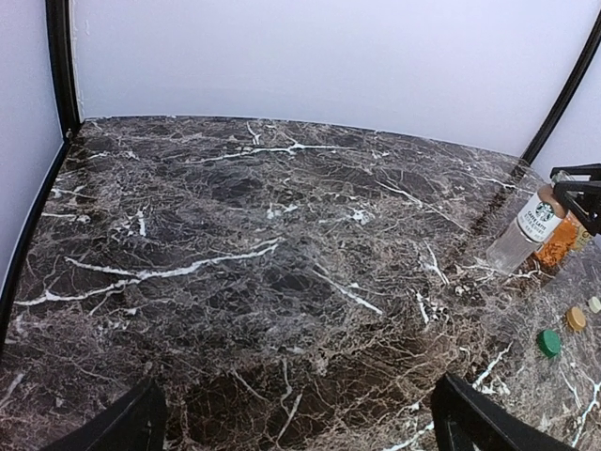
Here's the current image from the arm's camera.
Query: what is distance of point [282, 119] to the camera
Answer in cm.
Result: 58.8cm
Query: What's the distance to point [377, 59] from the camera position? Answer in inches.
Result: 21.0in
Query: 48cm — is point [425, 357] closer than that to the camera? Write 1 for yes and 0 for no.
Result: 1
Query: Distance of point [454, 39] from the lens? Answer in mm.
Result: 523mm
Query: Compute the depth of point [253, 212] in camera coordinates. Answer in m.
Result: 0.375m
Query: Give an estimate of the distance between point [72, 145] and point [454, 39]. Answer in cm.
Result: 71.6cm
